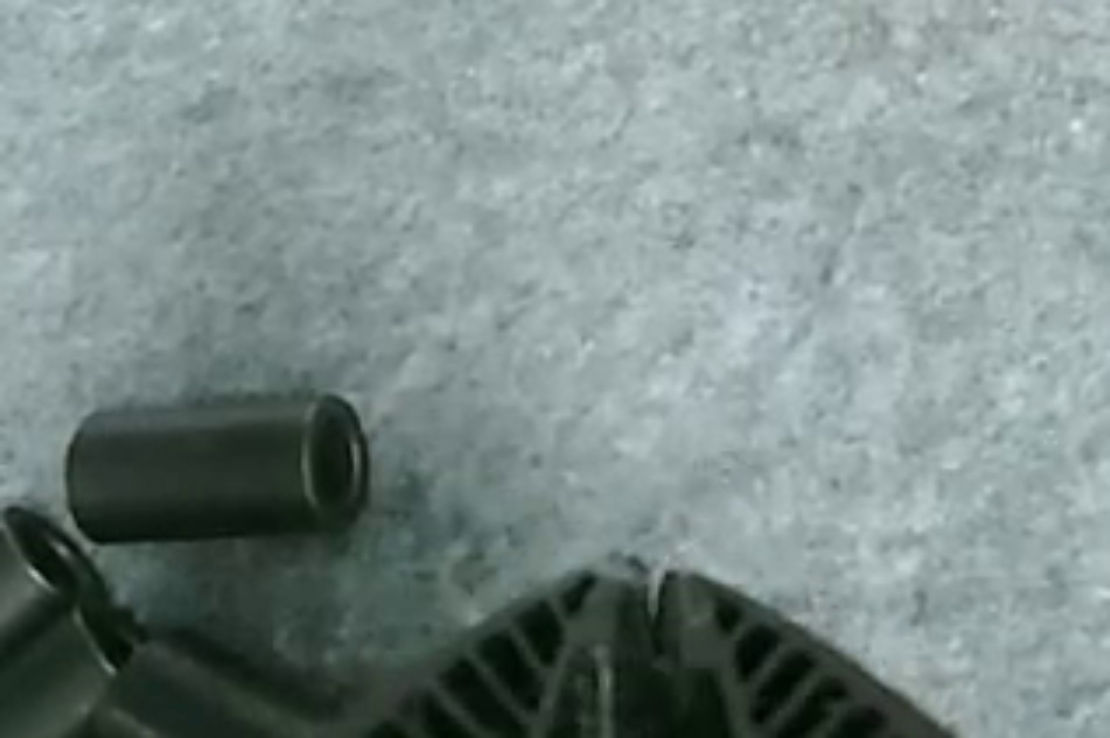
The sleeves has a width of 17 millimetres.
The span of the sleeves along its longest direction is 38 millimetres.
The sleeves is at a depth of 196 millimetres.
